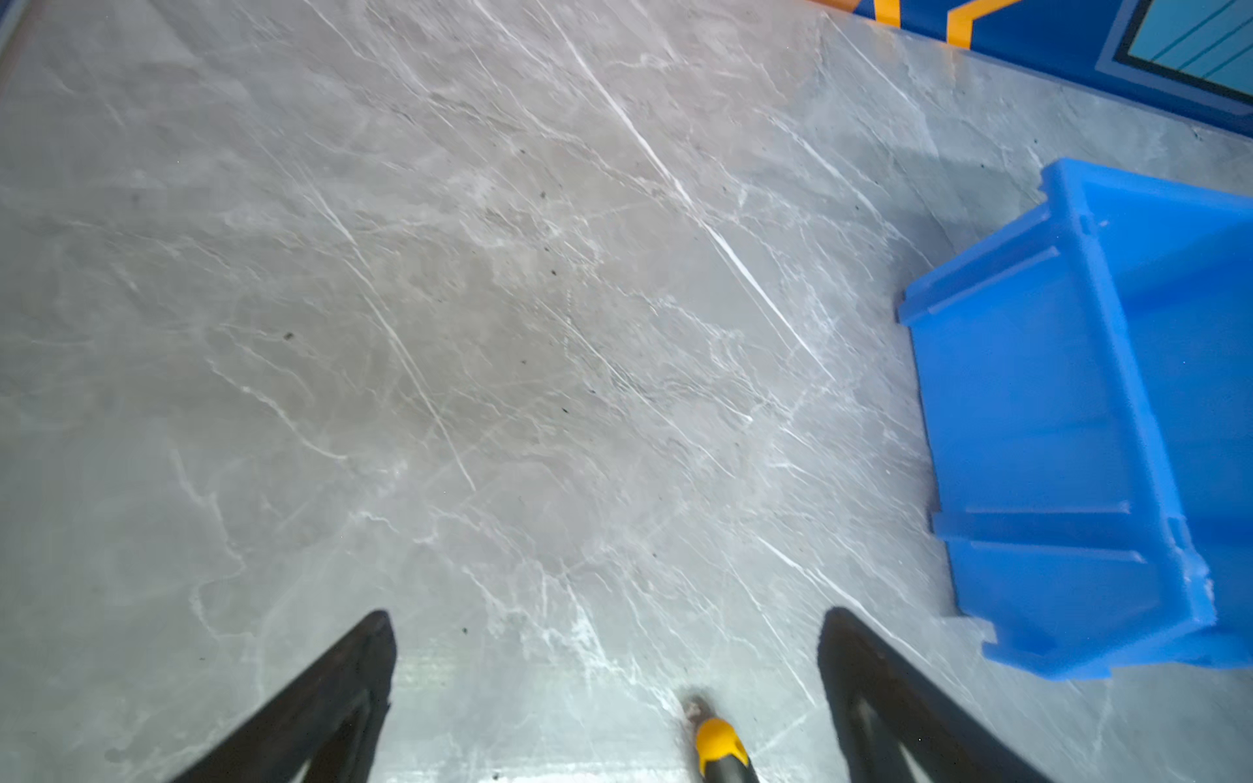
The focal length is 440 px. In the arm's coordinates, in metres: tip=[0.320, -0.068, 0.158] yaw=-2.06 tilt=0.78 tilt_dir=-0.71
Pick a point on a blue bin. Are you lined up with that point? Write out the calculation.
Blue bin: pixel (1081, 327)
Going straight down, the gripper lands at: (552, 573)
Error right in the picture ~ 0.242 m
Error up in the picture ~ 0.104 m
Picture right, in the arm's axes = (cos(yaw), sin(yaw)) = (cos(-2.06), sin(-2.06)) = (-0.470, -0.883)
Picture up, in the arm's axes = (-sin(yaw), cos(yaw)) = (0.883, -0.470)
Move = error right * picture right + error up * picture up = 0.242 * (-0.470, -0.883) + 0.104 * (0.883, -0.470) = (-0.022, -0.263) m
New position = tip + move = (0.320, -0.068) + (-0.022, -0.263) = (0.298, -0.331) m
Length of the move = sqrt((-0.022)**2 + (-0.263)**2) = 0.264 m
Lined up (within 0.02 m)? 0.264 >= 0.02, so no
